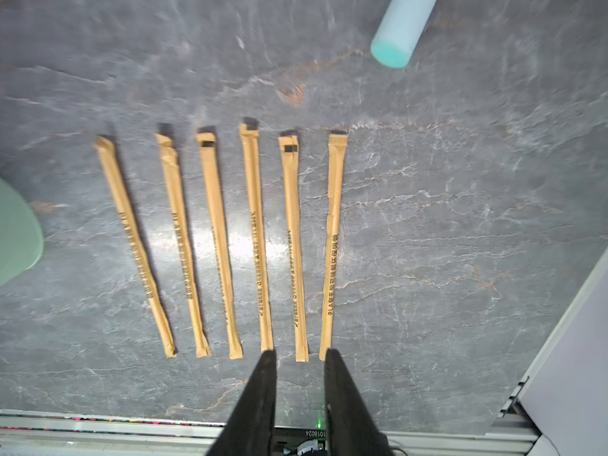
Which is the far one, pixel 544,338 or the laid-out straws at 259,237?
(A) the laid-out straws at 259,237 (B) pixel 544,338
(B) pixel 544,338
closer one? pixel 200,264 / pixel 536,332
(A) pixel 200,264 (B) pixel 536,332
(A) pixel 200,264
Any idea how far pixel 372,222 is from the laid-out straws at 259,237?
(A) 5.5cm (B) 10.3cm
(B) 10.3cm
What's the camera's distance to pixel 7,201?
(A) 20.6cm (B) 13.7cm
(A) 20.6cm
